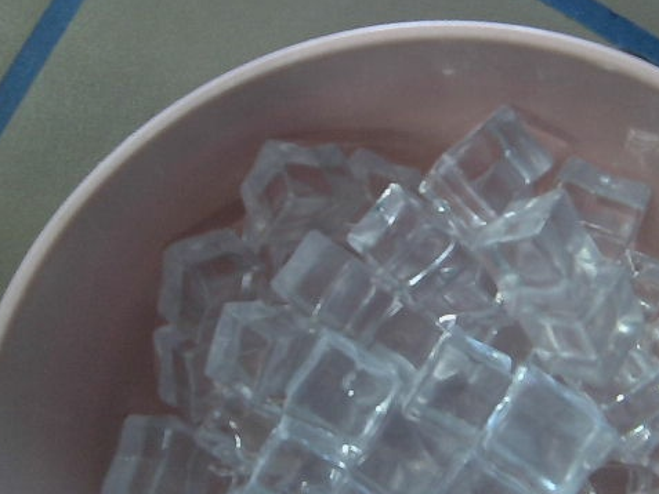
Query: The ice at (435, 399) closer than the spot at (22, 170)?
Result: Yes
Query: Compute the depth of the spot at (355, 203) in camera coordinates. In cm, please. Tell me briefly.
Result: About 17.1 centimeters.
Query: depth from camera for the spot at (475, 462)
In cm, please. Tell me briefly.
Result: That's 16.1 centimeters.
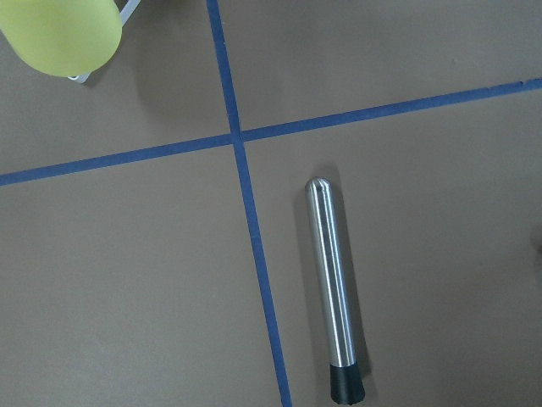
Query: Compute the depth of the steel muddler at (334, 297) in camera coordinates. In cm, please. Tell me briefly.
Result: About 36.0 centimeters.
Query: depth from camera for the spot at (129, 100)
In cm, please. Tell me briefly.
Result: That's 35.4 centimeters.
